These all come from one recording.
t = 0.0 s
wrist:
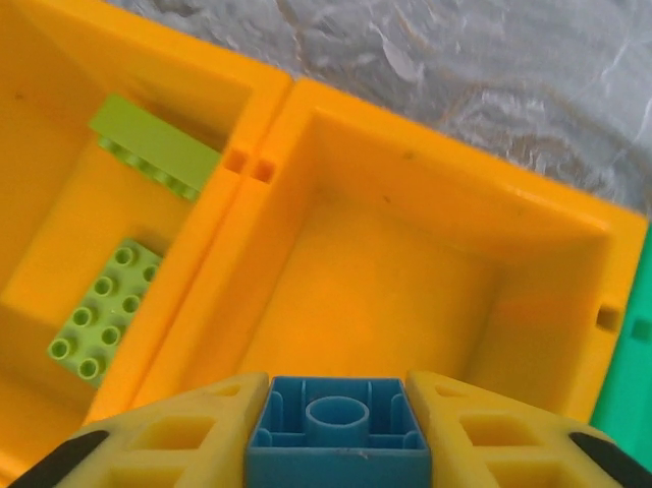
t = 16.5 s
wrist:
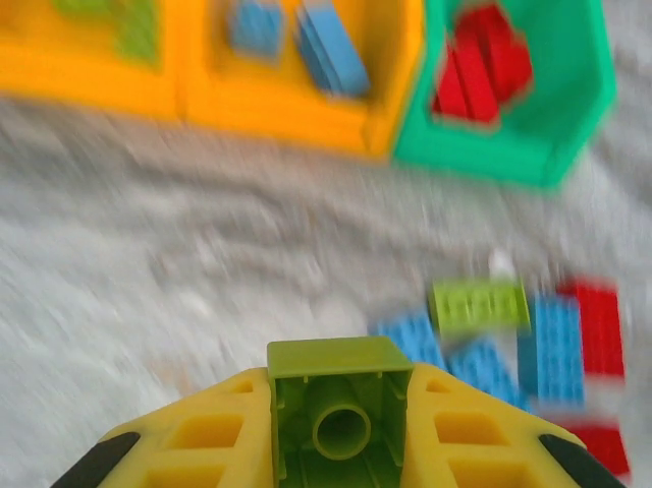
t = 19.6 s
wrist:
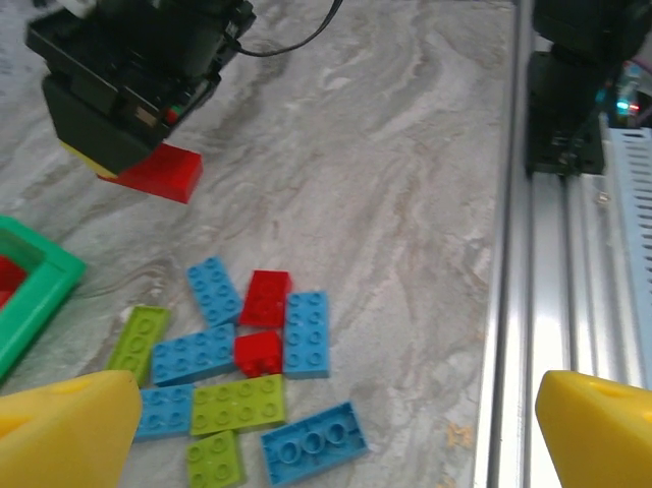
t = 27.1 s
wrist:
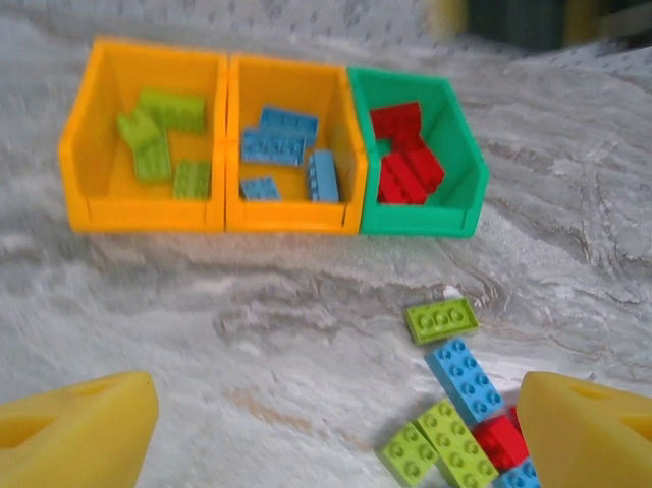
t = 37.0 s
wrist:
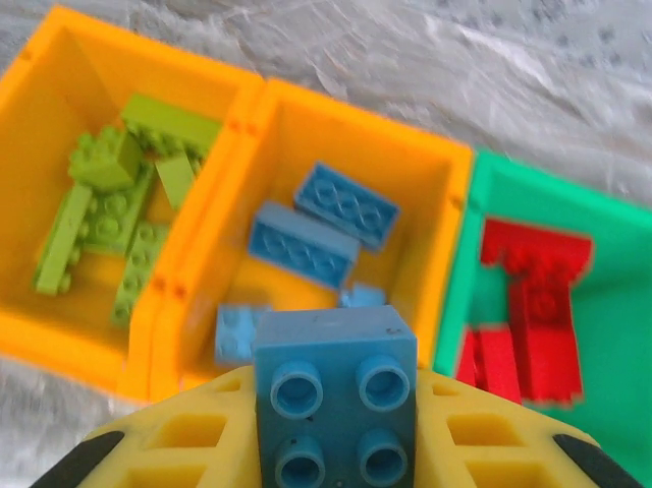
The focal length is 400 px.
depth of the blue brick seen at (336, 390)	2.7 in.
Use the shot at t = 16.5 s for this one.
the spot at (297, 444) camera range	3.4 in.
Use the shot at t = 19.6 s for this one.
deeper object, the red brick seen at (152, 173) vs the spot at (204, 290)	The spot at (204, 290).
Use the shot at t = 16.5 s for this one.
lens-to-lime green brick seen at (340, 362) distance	3.3 in.
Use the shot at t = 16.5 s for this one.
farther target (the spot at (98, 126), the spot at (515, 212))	The spot at (515, 212).
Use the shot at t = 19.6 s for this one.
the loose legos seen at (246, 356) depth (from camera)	11.1 in.
